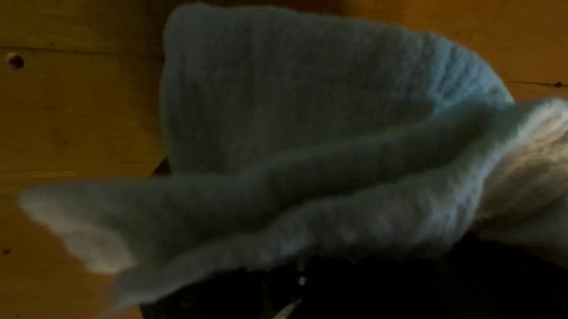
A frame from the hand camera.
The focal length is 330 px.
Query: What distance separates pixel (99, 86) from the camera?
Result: 8.2 in
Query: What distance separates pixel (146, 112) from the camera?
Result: 8.5 in
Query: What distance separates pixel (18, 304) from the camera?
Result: 9.7 in
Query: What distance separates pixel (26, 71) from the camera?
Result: 7.9 in
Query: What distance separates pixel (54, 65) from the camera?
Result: 7.9 in
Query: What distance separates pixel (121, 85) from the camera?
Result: 8.3 in
